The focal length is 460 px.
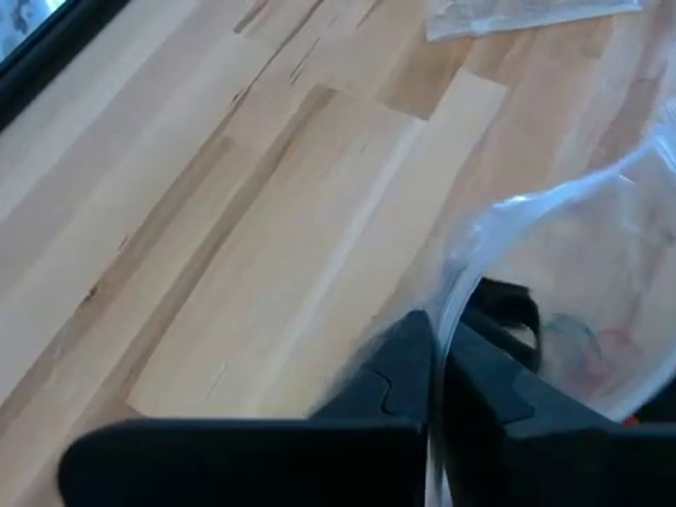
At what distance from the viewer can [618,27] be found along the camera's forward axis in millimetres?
327

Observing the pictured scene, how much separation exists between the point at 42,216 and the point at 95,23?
0.550ft

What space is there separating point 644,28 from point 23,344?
475 mm

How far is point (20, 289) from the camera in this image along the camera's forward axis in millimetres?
298

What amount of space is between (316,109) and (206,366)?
7.39 inches

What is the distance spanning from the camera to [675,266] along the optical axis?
24.7 cm

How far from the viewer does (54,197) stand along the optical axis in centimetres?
32.2

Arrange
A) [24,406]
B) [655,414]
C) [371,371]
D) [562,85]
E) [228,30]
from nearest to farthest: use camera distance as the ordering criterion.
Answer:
[371,371] < [655,414] < [24,406] < [562,85] < [228,30]

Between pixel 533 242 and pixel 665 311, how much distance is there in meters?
0.081

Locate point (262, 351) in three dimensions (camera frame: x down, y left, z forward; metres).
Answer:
(0.056, 0.042, 0.265)

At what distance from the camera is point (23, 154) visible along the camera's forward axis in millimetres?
339

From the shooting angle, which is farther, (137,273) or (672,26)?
(672,26)

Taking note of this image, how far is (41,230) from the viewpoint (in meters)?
0.313

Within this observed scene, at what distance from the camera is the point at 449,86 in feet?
1.058

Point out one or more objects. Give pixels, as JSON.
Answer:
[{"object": "clear bag", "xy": [611, 268]}]

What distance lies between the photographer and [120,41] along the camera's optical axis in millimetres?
372

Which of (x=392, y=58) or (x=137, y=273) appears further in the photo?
(x=392, y=58)

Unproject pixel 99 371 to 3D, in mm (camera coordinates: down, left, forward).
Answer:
(68, 137, 272)
